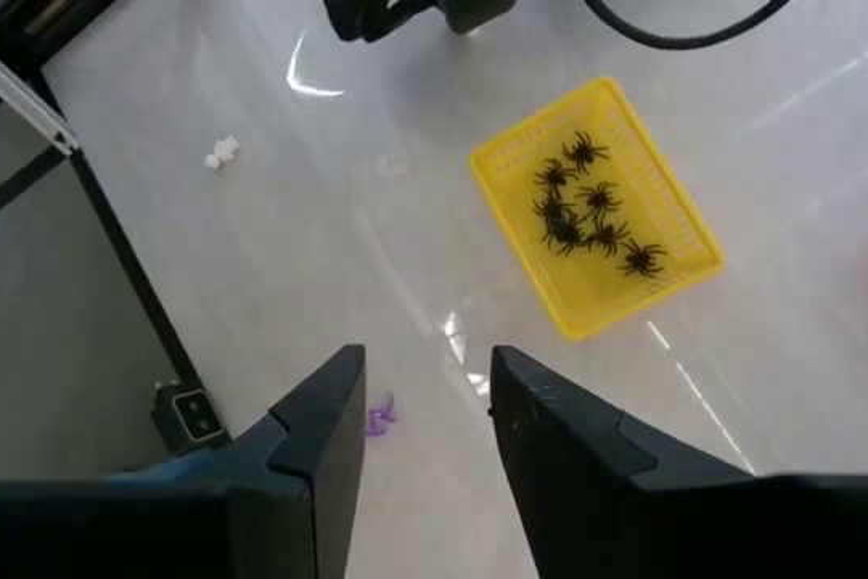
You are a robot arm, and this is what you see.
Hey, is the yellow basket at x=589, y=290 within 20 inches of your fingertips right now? yes
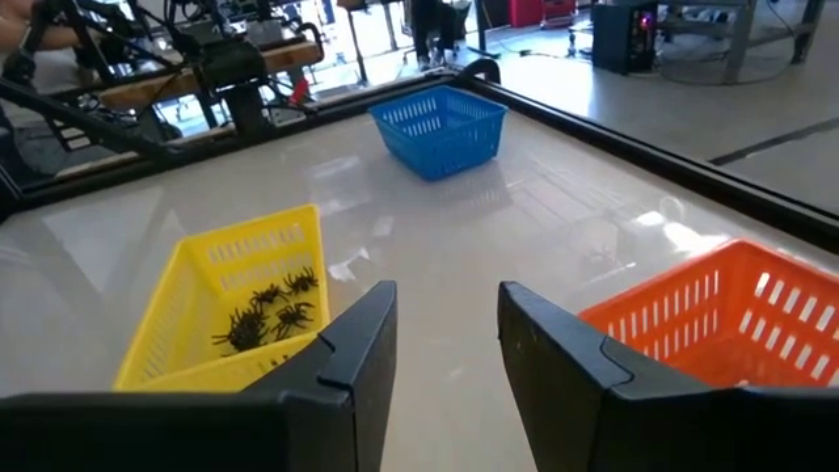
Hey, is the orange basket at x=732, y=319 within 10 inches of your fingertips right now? yes
